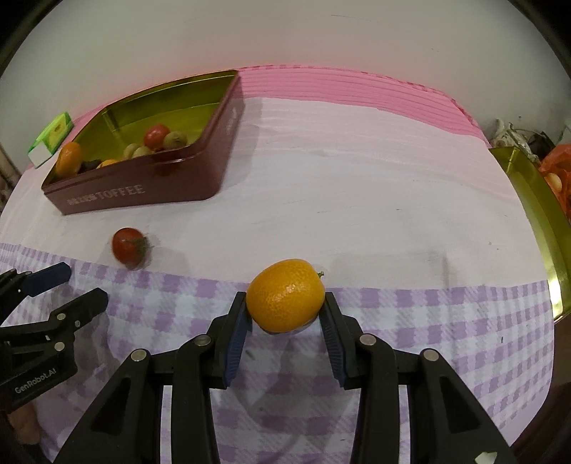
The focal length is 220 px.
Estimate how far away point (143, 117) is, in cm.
24.5
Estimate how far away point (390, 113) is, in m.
0.24
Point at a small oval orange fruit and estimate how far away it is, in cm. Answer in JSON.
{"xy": [286, 295], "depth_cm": 9.8}
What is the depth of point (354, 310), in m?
0.12
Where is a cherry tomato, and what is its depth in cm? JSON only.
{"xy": [129, 245], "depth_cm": 12.2}
